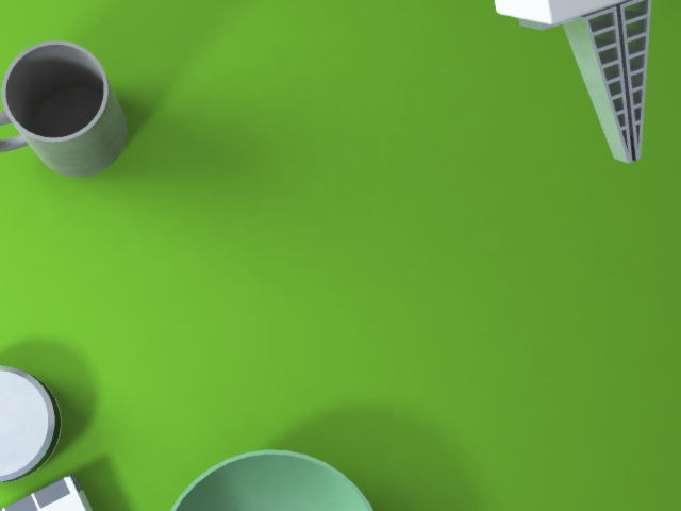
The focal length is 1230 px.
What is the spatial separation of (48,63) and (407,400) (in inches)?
14.69

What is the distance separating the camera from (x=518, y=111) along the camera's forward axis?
1.000 meters

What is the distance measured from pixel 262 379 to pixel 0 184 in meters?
0.258

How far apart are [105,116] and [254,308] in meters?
0.189

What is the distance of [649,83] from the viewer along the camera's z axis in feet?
3.309

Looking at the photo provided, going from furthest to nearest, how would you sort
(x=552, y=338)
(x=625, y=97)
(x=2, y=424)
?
1. (x=552, y=338)
2. (x=2, y=424)
3. (x=625, y=97)

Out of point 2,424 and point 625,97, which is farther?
point 2,424

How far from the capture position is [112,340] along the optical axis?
954mm

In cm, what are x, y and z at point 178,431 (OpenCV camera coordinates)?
(-12.4, 13.5, 94.3)

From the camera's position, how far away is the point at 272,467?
2.996 feet

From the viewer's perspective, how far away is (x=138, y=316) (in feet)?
3.142

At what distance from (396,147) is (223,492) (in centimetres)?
30.3

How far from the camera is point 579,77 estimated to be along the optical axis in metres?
1.007

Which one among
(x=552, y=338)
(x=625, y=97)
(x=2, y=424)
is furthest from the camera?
(x=552, y=338)

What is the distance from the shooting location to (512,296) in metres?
0.972

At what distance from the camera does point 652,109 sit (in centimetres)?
100.5

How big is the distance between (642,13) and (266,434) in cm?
43.1

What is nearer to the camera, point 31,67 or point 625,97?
point 625,97

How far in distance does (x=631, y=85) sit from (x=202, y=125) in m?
0.390

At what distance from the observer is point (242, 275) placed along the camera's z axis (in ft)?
3.172

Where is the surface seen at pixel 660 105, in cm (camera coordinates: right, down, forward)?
(26.1, -12.2, 100.6)

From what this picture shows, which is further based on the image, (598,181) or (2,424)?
(598,181)

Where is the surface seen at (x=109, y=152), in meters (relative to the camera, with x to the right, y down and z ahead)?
(-0.179, -0.079, 0.952)
